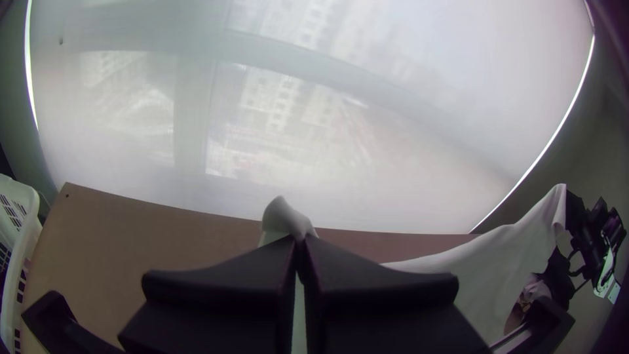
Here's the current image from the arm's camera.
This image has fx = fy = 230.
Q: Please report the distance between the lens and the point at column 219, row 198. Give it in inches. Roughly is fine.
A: Depth: 24 inches.
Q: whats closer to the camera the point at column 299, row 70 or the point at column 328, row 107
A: The point at column 299, row 70, it seems.
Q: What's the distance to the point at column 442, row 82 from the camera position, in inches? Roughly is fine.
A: It's roughly 16 inches from the lens.
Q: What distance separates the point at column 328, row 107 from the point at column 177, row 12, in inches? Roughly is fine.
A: My estimate is 14 inches.
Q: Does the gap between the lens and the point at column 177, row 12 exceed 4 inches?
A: Yes
